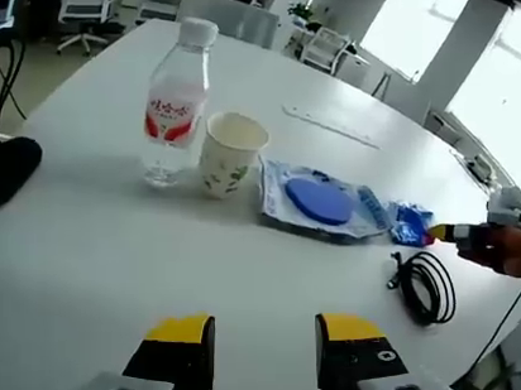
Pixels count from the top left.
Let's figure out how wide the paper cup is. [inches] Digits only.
2.1
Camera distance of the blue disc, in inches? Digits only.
14.0
